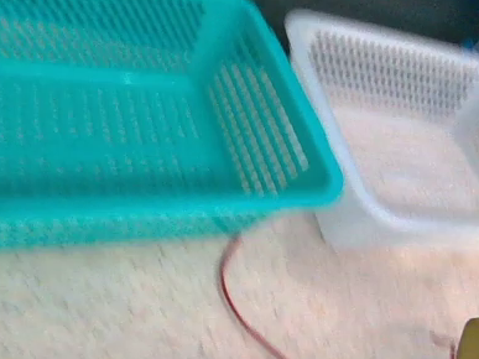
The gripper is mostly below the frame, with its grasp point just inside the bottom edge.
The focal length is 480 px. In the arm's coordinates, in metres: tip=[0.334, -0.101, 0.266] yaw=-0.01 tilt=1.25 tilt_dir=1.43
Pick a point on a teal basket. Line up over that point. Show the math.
Teal basket: pixel (15, 99)
Where the gripper would land: below the image
Error right in the image ~ -0.105 m
Error up in the image ~ 0.297 m
Image right, in the arm's axes = (cos(yaw), sin(yaw)) = (cos(-0.01), sin(-0.01)) = (1.000, -0.010)
Image up, in the arm's axes = (-sin(yaw), cos(yaw)) = (0.010, 1.000)
Move = error right * image right + error up * image up = -0.105 * (1.000, -0.010) + 0.297 * (0.010, 1.000) = (-0.102, 0.298) m
Target = tip + move = (0.334, -0.101) + (-0.102, 0.298) = (0.232, 0.197) m
Distance to move = sqrt((-0.102)**2 + 0.298**2) = 0.315 m
Lined up already (within 0.02 m)? 0.315 >= 0.02, so no
